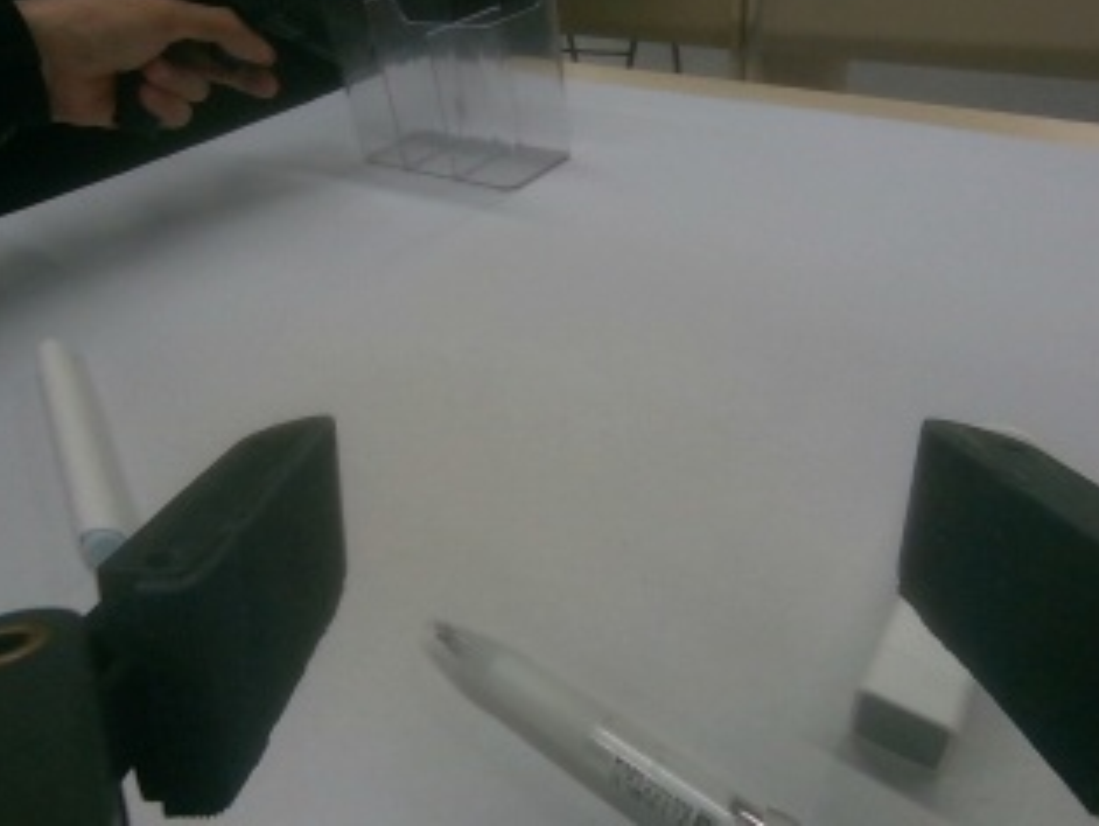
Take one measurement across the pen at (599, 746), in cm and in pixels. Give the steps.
True size ~ 1.6 cm
Opposite edges: (578, 782), (617, 719)
Apparent size = sqrt((617 - 578)**2 + (782 - 719)**2) = 74 px
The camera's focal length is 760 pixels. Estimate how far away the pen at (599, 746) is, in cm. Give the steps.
Distance from the camera = focal length * true size / apparent size = 760 * 1.6 / 74 = 16.4 cm
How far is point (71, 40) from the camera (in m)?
0.38
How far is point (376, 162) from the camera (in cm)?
47.8
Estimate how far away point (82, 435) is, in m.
0.28
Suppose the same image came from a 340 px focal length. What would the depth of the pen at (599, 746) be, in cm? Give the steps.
Distance from the camera = focal length * true size / apparent size = 340 * 1.6 / 74 = 7.4 cm
